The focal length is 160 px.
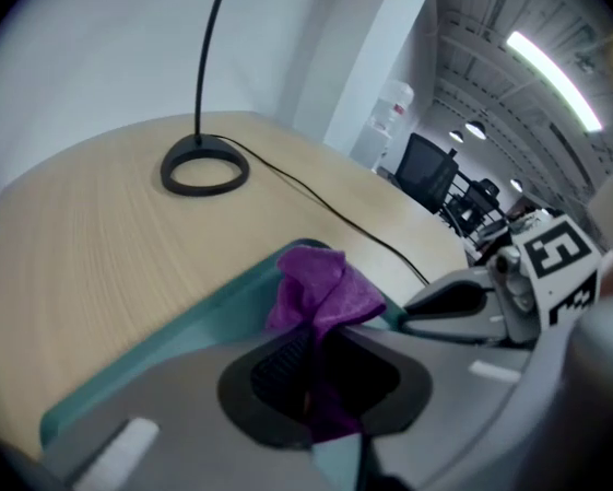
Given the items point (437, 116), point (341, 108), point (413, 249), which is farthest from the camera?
point (437, 116)

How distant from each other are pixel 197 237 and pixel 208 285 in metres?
0.06

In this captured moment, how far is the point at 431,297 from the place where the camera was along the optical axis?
0.488 ft

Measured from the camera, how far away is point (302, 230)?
8.45 inches

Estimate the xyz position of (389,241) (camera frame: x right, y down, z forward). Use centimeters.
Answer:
(14.3, -0.7, 26.4)

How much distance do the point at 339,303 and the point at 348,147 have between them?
4.232 feet

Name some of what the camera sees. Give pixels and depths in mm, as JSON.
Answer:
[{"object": "cloth", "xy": [321, 291], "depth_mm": 118}, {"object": "tray", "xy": [177, 330], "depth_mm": 96}]

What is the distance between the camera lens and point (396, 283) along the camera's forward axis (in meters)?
0.21

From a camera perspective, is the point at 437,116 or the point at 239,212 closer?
the point at 239,212

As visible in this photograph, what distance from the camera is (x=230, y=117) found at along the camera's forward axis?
0.46 metres

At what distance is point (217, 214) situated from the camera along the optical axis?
0.611 feet

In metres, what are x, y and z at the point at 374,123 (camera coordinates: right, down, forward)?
(0.575, -1.038, 1.135)

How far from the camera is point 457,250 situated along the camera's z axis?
1.132 feet

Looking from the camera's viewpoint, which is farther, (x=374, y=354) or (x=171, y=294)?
(x=171, y=294)

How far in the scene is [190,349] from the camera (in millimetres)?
94

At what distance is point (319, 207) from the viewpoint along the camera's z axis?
260mm

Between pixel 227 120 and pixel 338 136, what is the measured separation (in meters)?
0.69

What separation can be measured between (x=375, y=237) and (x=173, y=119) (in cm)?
66.3
